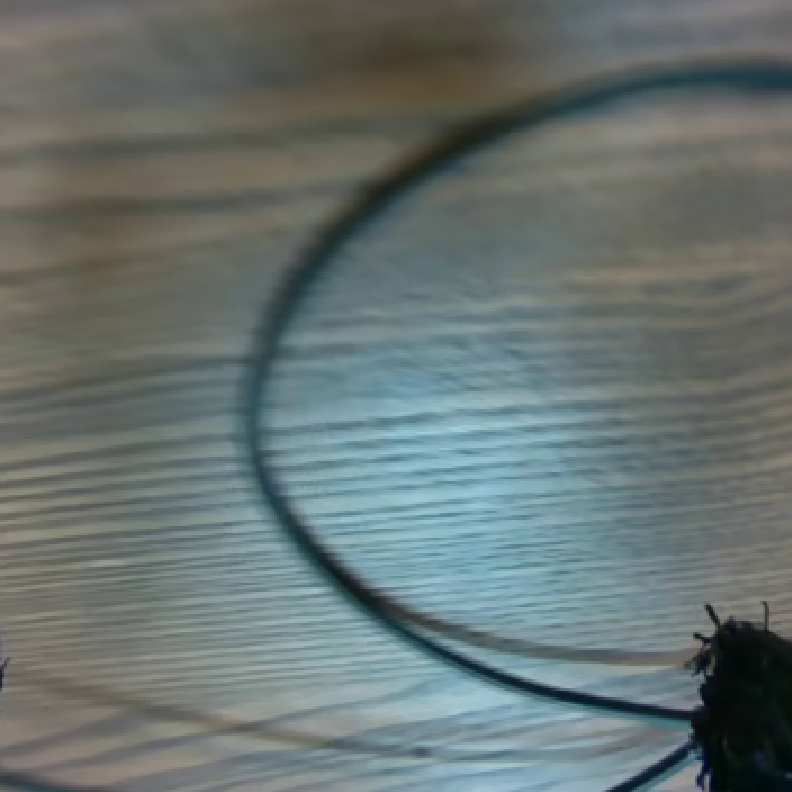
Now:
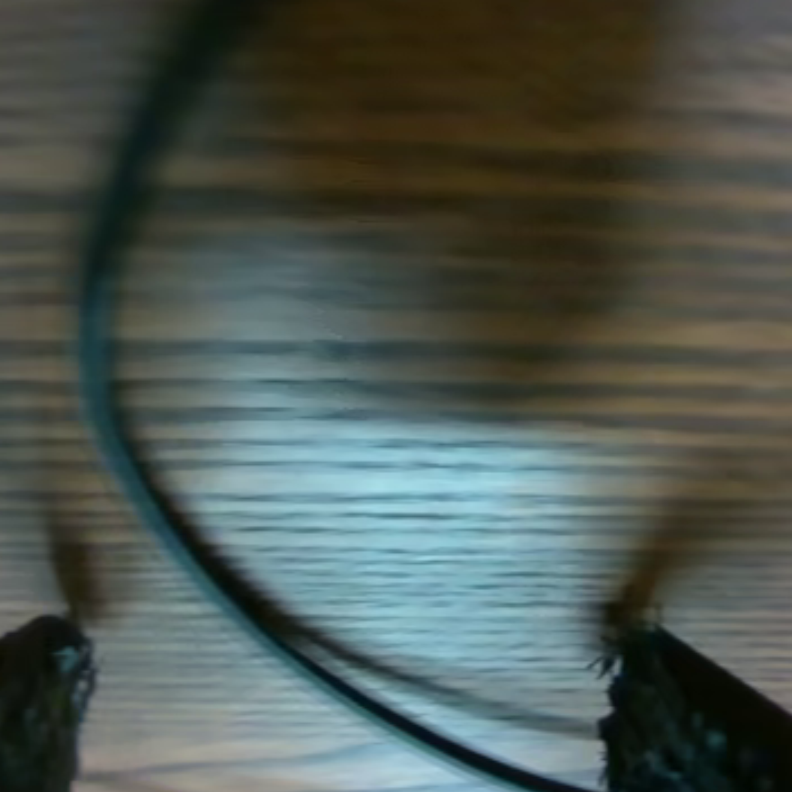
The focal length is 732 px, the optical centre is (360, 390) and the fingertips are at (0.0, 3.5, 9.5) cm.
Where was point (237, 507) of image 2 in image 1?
[334, 520]
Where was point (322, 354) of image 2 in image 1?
[376, 425]
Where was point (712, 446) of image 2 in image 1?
[607, 454]
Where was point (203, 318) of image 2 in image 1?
[309, 412]
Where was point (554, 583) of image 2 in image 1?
[532, 550]
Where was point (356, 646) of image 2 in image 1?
[414, 607]
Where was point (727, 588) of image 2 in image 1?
[639, 542]
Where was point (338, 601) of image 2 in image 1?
[399, 576]
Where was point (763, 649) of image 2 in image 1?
[673, 582]
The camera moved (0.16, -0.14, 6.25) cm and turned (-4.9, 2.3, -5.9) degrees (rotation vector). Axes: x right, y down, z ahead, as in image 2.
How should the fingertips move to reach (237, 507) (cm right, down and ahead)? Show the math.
Same point in image 1: (334, 520)
Lens distortion: small
Without the rotation = (334, 520) rotated by (4.9, -2.3, 5.9) degrees = (295, 452)
Disparity in x = 295 - 237 = 58 px
Pixels from centre = 295 - 360 = -65 px
Depth = (focal length · move right - pixels from centre · move ahead) / disparity = (732 · 0.16 - (-65) · 6.25) / 58 = (117.12 - (-406.25)) / 58 = 523.37 / 58 = 9.0 cm
Right of the camera = (x - centre x) · depth / focal length = (237 - 360) · 9.0 / 732 = -1.5 cm
Down from the camera = (y - centre y) · depth / focal length = (507 - 390) · 9.0 / 732 = 1.4 cm
Offset = (right, down, depth) - fingertips = (-1.5, 1.4, 9.0) - (0.0, 3.5, 9.5) = (-1.5, -2.1, -0.5) cm
Between the fingers? no
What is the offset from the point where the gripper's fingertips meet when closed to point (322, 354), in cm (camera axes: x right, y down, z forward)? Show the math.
Same point in image 1: (376, 425)
Lens distortion: small
Without the rotation = (376, 425) rotated by (4.9, -2.3, 5.9) degrees = (346, 362)
Disparity in x = 346 - 322 = 24 px
Pixels from centre = 346 - 360 = -14 px
Depth = (focal length · move right - pixels from centre · move ahead) / disparity = (732 · 0.16 - (-14) · 6.25) / 24 = (117.12 - (-87.5)) / 24 = 204.62 / 24 = 8.5 cm
Right of the camera = (x - centre x) · depth / focal length = (322 - 360) · 8.5 / 732 = -0.4 cm
Down from the camera = (y - centre y) · depth / focal length = (354 - 390) · 8.5 / 732 = -0.4 cm
Offset = (right, down, depth) - fingertips = (-0.4, -0.4, 8.5) - (0.0, 3.5, 9.5) = (-0.4, -3.9, -1.0) cm
Between the fingers? no
